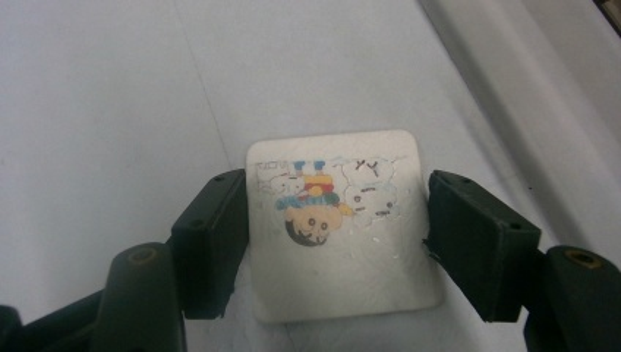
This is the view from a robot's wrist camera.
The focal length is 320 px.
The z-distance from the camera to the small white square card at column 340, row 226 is 87 mm.
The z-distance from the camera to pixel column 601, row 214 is 107 mm.
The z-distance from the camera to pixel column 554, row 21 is 124 mm.
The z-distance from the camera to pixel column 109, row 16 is 124 mm.
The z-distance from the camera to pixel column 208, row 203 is 75 mm.
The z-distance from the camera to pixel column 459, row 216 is 77 mm.
